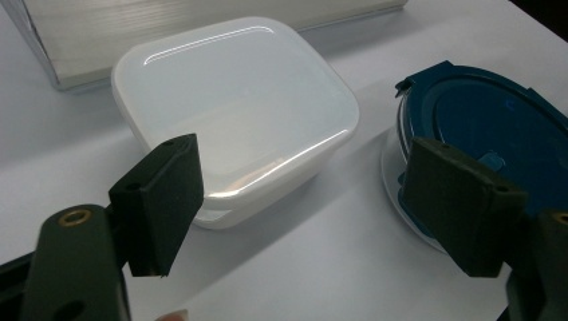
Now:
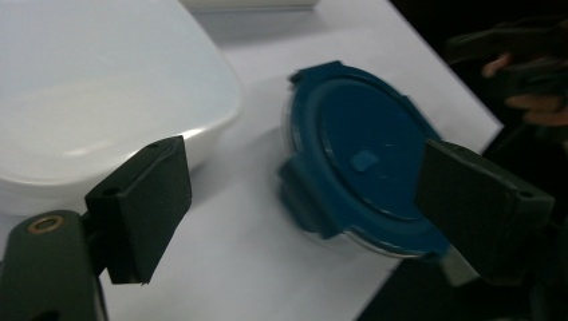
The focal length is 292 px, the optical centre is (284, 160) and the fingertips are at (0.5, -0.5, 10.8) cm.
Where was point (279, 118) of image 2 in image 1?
[393, 127]
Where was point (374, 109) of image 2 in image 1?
[495, 107]
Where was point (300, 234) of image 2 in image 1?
[416, 240]
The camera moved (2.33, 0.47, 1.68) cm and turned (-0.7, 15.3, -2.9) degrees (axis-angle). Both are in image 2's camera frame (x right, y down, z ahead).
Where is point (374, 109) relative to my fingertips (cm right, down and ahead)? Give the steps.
Match in image 1: (495, 107)
Lens distortion: small, but the shift is too small to rely on once the turn is undone
Estimated depth ~ 22.1 cm
Right of the camera = (x - centre x) * depth / focal length = (374 - 284) * 22.1 / 292 = 6.8 cm
Down from the camera = (y - centre y) * depth / focal length = (109 - 160) * 22.1 / 292 = -3.9 cm
Offset = (right, down, depth) - fingertips = (6.8, -3.9, 22.1) - (0.5, -0.5, 10.8) = (6.3, -3.4, 11.3) cm
Between the fingers? no
